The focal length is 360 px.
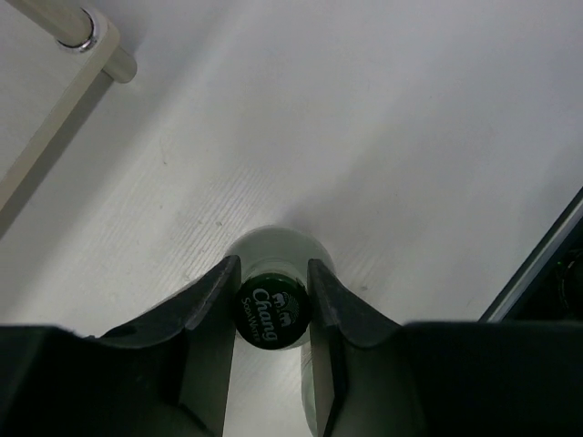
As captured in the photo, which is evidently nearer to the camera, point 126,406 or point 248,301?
point 126,406

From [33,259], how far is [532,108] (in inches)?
16.94

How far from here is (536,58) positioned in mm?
286

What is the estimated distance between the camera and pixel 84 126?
29.1 centimetres

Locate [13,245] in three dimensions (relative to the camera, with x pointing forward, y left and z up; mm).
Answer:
(294, 230, -18)

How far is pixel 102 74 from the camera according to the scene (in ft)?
0.95

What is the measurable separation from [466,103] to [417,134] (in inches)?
1.87

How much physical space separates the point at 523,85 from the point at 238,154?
0.783 ft

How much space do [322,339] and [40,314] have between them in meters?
0.30

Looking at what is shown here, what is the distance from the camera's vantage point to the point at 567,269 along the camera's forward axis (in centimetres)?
28.1

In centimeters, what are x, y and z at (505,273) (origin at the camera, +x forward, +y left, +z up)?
(28.9, -17.8, -4.1)

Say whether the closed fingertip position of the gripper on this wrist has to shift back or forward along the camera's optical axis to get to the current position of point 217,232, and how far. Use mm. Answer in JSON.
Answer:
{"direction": "forward", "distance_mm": 142}

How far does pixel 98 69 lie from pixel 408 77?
231 millimetres

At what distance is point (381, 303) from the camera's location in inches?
11.47

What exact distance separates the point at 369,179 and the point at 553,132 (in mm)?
155

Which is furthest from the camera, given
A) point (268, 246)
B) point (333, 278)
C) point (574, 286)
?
point (574, 286)

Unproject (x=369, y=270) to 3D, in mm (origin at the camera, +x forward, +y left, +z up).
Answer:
(291, -66, -38)

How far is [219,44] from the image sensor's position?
0.29 meters

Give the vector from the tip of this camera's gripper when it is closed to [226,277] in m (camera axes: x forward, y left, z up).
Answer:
(-0.029, 0.015, -0.001)

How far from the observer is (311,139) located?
289mm

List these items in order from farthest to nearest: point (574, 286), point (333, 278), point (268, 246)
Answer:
point (574, 286) > point (268, 246) > point (333, 278)

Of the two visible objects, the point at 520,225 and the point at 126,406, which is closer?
the point at 126,406

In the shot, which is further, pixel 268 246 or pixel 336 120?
pixel 336 120

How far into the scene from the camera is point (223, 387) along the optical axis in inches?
4.61

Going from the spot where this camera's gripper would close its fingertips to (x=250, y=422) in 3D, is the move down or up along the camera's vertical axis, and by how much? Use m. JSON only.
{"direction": "down", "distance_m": 0.149}

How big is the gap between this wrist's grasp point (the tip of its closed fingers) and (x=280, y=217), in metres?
0.14

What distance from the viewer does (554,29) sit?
285 millimetres
